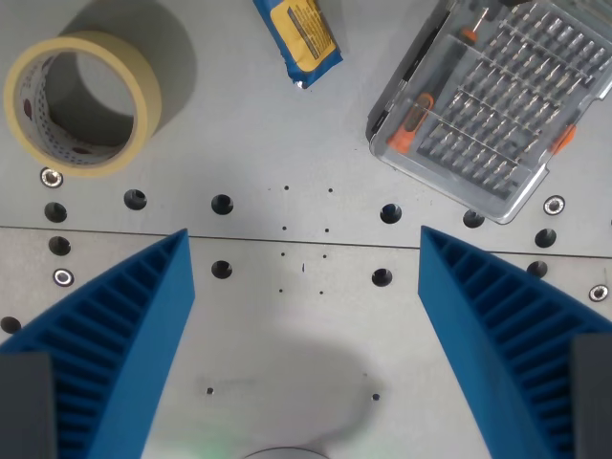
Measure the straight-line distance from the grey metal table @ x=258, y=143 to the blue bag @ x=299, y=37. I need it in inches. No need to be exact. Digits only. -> 4
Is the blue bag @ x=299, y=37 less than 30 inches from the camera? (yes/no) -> Yes.
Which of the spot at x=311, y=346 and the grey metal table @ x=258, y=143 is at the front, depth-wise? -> grey metal table @ x=258, y=143
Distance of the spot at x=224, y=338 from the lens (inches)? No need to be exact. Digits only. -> 21
